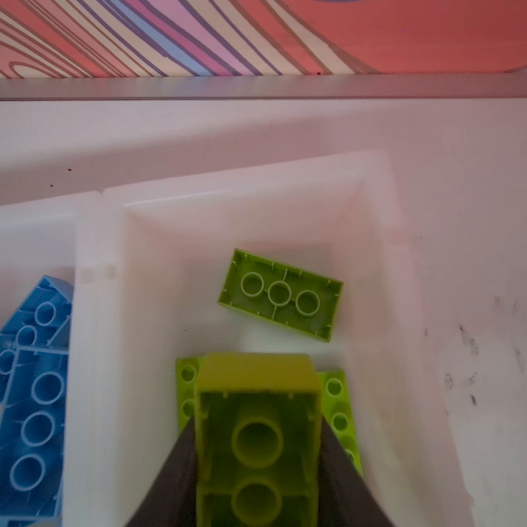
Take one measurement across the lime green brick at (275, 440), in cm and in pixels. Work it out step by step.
Physical size ≈ 3.2 cm
Opposite edges: (195, 440), (320, 440)
Size in the image = 320 - 195 = 125 px
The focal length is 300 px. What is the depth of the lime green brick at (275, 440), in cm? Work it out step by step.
Distance = focal length × physical size / size in the image = 300 × 3.2 / 125 = 7.7 cm
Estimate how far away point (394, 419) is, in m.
0.110
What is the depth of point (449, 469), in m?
0.093
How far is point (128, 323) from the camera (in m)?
0.119
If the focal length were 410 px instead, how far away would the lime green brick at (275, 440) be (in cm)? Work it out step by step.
Distance = focal length × physical size / size in the image = 410 × 3.2 / 125 = 10.5 cm
